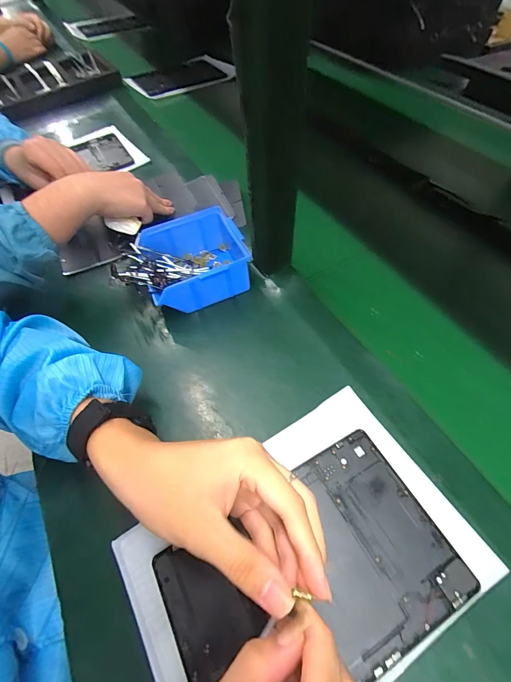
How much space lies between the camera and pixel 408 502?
0.996ft

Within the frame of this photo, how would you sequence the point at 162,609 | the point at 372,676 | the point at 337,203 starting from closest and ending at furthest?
the point at 372,676, the point at 162,609, the point at 337,203

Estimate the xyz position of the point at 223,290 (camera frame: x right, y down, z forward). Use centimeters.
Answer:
(-4.4, -6.9, 44.3)

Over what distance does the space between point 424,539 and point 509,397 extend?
8.07 inches

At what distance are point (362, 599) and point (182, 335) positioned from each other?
1.093 ft

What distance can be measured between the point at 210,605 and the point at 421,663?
0.554 feet

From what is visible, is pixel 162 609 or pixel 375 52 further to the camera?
pixel 375 52

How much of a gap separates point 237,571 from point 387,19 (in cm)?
126.6

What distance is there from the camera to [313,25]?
1.08 meters

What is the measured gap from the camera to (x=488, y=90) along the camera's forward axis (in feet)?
2.16

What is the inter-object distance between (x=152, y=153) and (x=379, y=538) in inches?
30.19

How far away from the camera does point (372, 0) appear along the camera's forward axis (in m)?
0.85

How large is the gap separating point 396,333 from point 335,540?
24.9cm

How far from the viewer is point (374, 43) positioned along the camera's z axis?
0.98 m

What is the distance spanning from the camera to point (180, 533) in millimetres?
189

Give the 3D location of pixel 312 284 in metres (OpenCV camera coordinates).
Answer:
(0.082, -0.082, 0.464)

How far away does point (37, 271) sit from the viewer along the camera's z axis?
0.41 meters

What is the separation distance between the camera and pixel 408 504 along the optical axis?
0.993 feet

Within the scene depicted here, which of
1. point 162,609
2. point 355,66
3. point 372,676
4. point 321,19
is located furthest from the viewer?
point 321,19

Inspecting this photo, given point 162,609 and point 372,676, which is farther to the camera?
point 162,609

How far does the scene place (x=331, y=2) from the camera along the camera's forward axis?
946 millimetres

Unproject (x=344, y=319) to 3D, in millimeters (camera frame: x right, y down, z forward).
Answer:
(118, -28, 429)

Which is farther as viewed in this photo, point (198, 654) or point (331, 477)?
point (331, 477)
